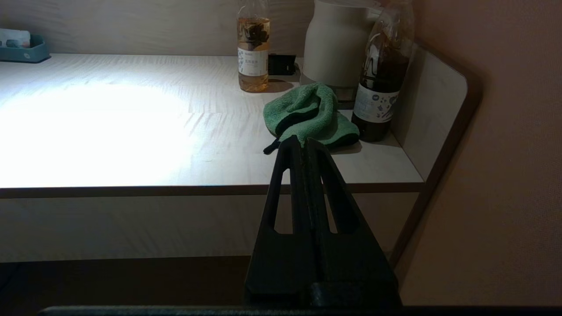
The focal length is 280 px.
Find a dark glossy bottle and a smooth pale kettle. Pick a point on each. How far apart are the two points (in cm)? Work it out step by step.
Dark glossy bottle: at (381, 74), depth ≈ 40.6 cm
Smooth pale kettle: at (335, 41), depth ≈ 49.2 cm
Gap in the image plane ≈ 9.8 cm
Depth gap = 49.2 − 40.6 = 8.6 cm
Straight-line distance = √(gap in the image plane² + depth gap²) = √(9.8² + 8.6²) = 13.0 cm
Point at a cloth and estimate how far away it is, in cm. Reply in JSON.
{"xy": [310, 115], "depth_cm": 47.6}
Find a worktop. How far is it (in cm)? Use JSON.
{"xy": [131, 131], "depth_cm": 47.5}
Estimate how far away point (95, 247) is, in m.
0.439
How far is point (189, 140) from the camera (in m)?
0.464
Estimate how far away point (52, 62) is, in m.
0.691
